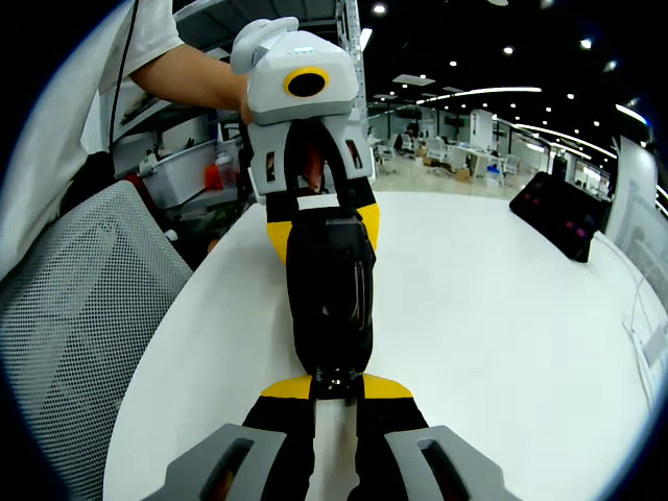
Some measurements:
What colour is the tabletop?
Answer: The tabletop is white.
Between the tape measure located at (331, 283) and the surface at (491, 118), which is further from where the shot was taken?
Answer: the surface at (491, 118)
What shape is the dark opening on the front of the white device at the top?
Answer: It is a rounded oval.
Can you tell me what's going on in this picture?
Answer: A gripper holds a dark object over a white table, facing another gripper-like device held by a person, with a large office space in the background.
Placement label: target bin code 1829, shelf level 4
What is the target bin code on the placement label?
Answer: Bin code 1829
